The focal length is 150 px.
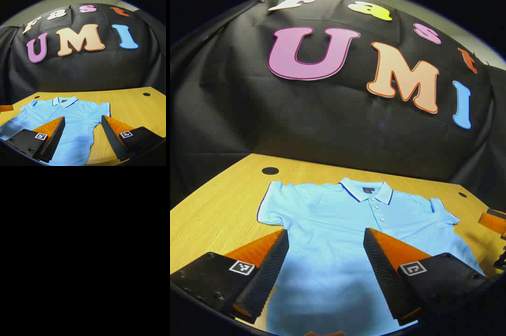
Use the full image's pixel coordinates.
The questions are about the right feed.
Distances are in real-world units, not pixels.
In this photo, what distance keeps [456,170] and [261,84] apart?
38.92 inches

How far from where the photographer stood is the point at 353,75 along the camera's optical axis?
41.4cm

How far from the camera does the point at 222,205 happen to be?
23.1cm

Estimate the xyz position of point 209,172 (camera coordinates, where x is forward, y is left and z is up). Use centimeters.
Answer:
(45.2, 53.8, -1.7)

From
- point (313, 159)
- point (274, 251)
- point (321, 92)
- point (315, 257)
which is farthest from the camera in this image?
point (313, 159)

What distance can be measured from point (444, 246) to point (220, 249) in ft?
1.321

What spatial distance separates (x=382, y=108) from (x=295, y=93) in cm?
30.7

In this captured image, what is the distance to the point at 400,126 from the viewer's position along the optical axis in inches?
19.94

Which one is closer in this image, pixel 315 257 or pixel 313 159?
pixel 315 257

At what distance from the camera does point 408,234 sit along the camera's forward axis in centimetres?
25.3

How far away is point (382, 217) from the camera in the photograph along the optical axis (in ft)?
1.007

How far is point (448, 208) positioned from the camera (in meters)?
0.374

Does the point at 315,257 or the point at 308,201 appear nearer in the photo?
the point at 315,257

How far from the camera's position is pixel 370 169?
583 mm

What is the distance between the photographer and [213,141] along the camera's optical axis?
42.8cm

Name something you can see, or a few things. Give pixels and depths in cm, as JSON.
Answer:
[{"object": "flat light-blue polo shirt", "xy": [337, 233], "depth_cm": 24.0}]

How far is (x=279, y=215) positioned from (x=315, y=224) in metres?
0.071

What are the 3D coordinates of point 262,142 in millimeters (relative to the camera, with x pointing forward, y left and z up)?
(503, 279, 110)
